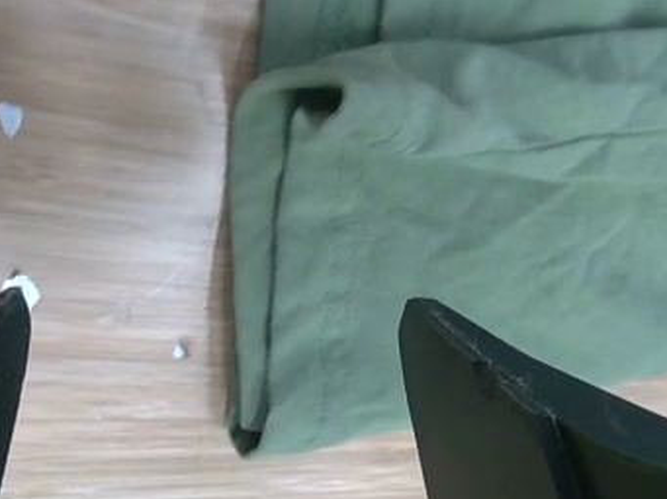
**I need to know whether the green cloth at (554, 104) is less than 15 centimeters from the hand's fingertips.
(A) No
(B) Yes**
(B)

